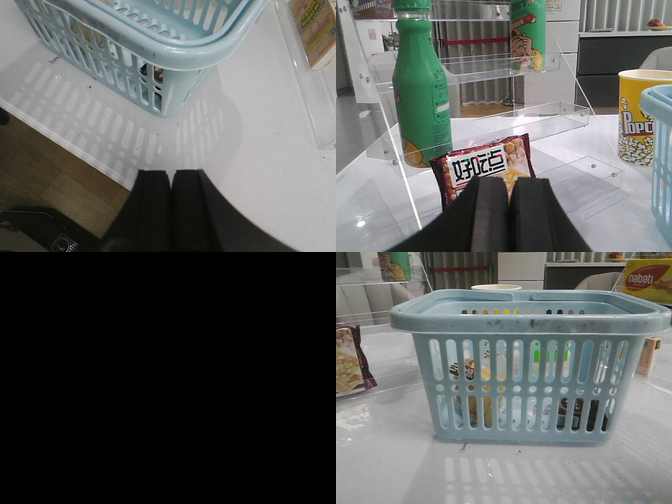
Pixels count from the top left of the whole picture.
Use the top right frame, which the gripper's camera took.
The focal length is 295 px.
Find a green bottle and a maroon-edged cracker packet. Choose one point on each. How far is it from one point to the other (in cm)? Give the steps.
Green bottle: pixel (420, 89), depth ~ 35.0 cm
Maroon-edged cracker packet: pixel (489, 172), depth ~ 37.5 cm
Offset across the image ~ 12.8 cm
Depth offset = 37.5 - 35.0 = 2.5 cm
Distance = sqrt(offset across the image**2 + depth offset**2) = sqrt(12.8**2 + 2.5**2) = 13.0 cm
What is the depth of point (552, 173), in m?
0.575
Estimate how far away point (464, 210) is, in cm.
9.0
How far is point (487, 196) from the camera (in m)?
0.100
